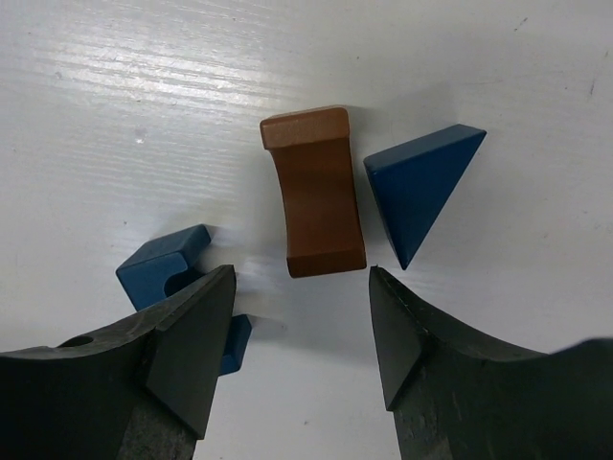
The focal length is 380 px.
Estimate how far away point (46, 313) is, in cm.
18.3
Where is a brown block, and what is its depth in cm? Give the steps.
Pixel: (307, 143)
Opposite edges: (303, 112), (325, 273)
Apparent size = sqrt((325 - 303)^2 + (273 - 112)^2) = 162 px
True size: about 5.8 cm
Depth = focal length * true size / apparent size = 380 * 5.8 / 162 = 13.6 cm
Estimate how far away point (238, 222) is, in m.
0.17
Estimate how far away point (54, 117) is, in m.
0.15
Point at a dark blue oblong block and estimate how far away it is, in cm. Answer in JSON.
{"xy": [239, 333], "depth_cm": 16.9}
